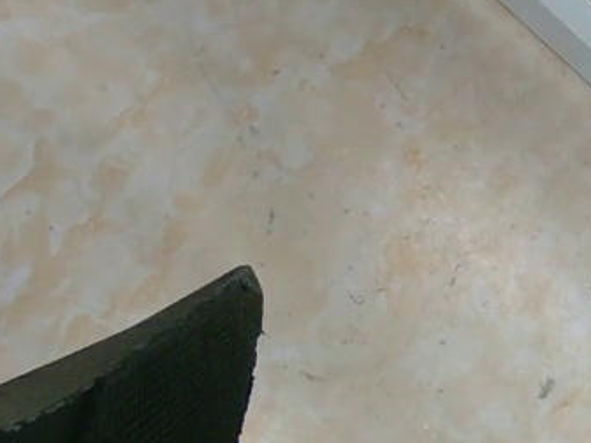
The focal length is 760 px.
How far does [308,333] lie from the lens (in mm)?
343

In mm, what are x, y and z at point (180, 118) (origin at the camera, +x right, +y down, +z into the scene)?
(-46, -44, 340)

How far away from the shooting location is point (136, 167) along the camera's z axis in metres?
0.34

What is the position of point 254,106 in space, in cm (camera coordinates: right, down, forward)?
(-1.6, -5.1, 34.6)

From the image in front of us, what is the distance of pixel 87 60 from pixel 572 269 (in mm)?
242

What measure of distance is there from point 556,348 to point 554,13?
0.17m

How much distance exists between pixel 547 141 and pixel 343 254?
121 mm

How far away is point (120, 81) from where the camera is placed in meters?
0.34

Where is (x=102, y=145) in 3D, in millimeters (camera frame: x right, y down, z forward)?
(-75, -31, 334)

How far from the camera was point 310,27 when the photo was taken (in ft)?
1.16

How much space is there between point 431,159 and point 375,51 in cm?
5.7

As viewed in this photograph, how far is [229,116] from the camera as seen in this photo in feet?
1.13

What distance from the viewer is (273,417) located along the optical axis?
33.8 cm

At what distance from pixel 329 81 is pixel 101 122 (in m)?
0.10

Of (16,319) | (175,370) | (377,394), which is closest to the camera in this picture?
(175,370)

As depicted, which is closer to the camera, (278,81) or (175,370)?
(175,370)

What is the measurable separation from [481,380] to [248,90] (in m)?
0.17

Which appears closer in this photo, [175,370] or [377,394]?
[175,370]

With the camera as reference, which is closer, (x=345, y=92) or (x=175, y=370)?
(x=175, y=370)

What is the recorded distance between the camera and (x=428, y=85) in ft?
1.19

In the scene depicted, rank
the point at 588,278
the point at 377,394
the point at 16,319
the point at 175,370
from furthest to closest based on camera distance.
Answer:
the point at 588,278, the point at 377,394, the point at 16,319, the point at 175,370

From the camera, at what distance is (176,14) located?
1.126ft

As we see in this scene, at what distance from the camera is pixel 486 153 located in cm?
36.5
